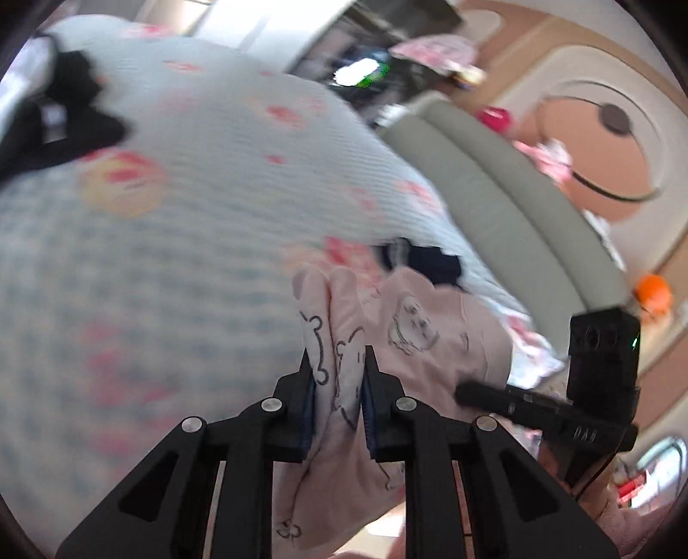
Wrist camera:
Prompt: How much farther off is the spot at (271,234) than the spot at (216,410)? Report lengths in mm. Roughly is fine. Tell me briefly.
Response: 159 mm farther.

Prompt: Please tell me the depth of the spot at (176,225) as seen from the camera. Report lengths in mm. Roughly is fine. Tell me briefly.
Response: Estimated at 230 mm.

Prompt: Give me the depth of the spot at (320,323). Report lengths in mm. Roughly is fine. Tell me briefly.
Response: About 104 mm.

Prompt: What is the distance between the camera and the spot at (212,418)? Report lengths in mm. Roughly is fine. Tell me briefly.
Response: Around 155 mm.

